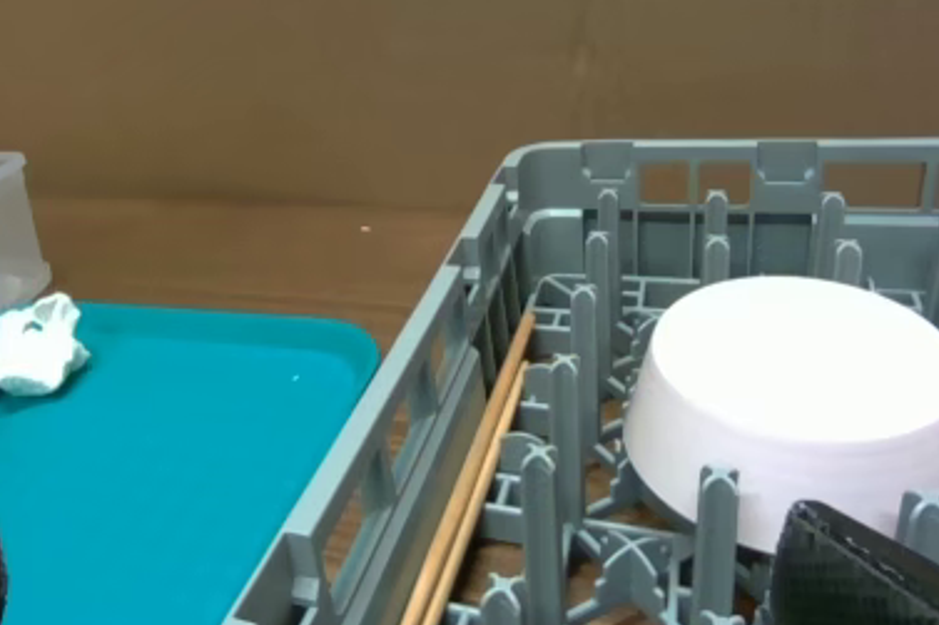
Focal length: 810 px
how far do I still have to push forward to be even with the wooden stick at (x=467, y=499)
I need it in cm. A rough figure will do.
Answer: The forward offset of the wooden stick at (x=467, y=499) from the gripper's fingertips along the approach axis is 18 centimeters.
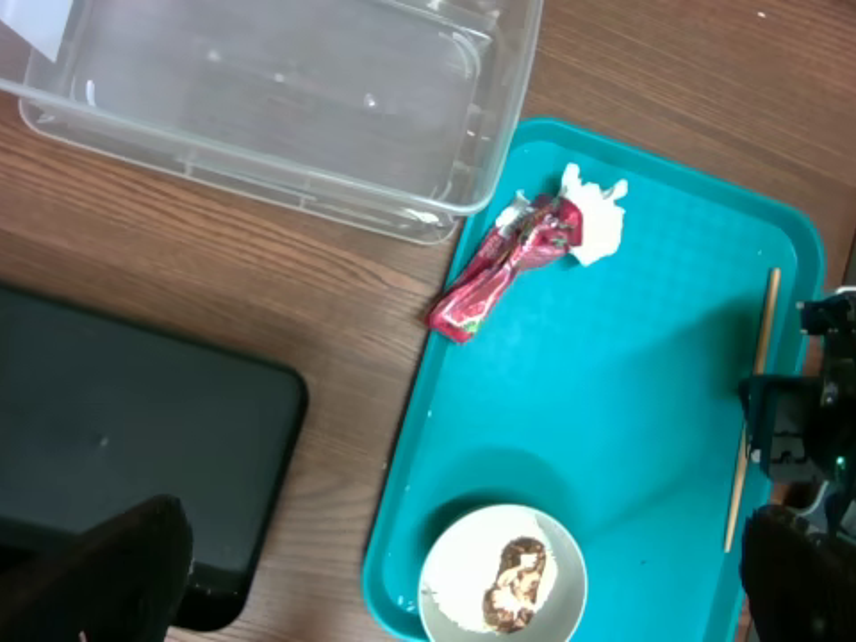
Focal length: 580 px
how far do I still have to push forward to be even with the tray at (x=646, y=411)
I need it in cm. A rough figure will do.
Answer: The forward offset of the tray at (x=646, y=411) from the gripper's fingertips along the approach axis is 32 centimeters.
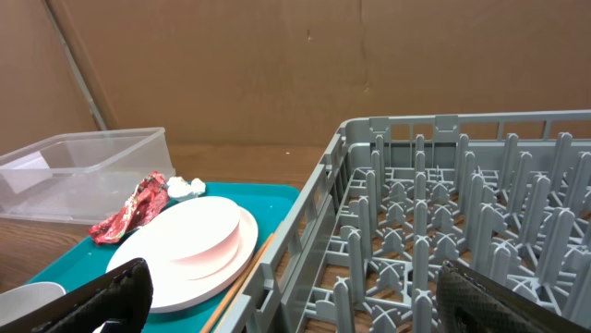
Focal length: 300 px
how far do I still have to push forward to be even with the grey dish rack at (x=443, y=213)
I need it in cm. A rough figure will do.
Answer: The forward offset of the grey dish rack at (x=443, y=213) from the gripper's fingertips along the approach axis is 22 centimeters.
